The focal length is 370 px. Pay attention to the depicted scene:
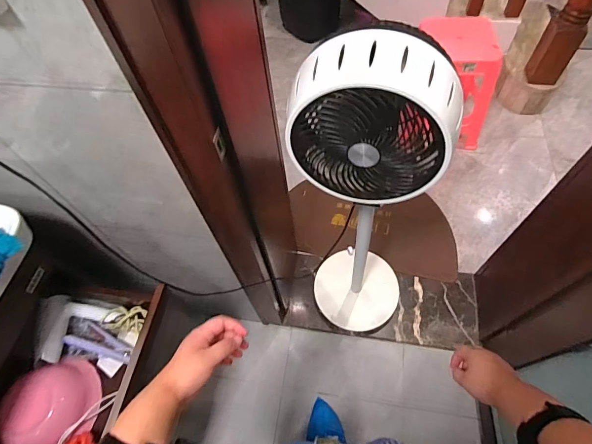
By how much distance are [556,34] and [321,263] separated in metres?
1.356

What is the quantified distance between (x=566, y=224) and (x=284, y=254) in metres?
0.781

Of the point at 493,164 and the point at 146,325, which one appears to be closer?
the point at 146,325

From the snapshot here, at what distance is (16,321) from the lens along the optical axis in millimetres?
726

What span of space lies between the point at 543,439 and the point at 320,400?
3.017 ft

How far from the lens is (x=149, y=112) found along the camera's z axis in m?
0.467

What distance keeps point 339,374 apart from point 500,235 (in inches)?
32.82

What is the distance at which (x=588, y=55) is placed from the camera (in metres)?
1.972

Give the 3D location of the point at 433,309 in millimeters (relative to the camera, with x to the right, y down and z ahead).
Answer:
(504, 316, 1356)

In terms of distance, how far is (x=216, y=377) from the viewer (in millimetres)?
1290

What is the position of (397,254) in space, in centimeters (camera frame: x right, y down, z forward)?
(41.1, 12.9, 148.1)

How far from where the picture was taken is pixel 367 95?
45.8 centimetres

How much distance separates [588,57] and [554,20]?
693 millimetres

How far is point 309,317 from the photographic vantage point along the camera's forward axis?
1.361 meters

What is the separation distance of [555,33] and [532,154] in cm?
50.2

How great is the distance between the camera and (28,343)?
0.787 m

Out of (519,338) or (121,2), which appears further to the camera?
(519,338)

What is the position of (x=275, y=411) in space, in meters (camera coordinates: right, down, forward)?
(-0.065, 0.628, 1.263)

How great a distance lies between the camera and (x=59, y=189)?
70.6 cm

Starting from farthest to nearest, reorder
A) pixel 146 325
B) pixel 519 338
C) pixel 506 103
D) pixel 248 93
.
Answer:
pixel 506 103
pixel 519 338
pixel 146 325
pixel 248 93

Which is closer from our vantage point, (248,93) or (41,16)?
(41,16)

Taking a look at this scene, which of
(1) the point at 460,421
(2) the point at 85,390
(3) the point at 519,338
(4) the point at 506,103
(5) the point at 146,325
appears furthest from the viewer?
(4) the point at 506,103

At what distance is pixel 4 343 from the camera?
0.710 m
